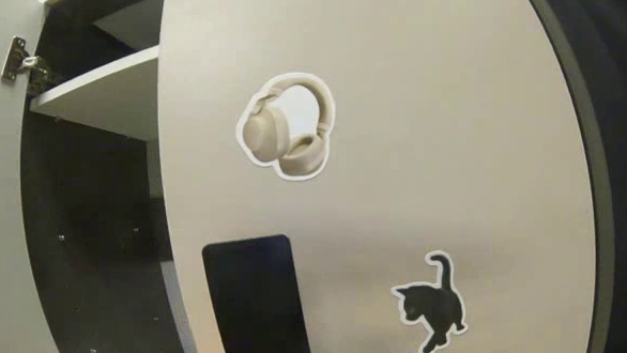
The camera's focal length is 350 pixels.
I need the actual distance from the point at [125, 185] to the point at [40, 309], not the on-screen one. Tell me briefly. About 259 mm apart.
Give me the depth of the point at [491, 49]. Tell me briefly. Estimated at 160 mm.
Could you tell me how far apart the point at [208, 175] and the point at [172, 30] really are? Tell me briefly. Estimated: 98 mm.
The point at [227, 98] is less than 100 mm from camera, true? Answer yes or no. no
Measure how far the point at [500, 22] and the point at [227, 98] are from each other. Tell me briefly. Approximately 163 mm.
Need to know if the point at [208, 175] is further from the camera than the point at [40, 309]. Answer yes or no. no
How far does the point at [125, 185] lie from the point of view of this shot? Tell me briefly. 457 mm from the camera.
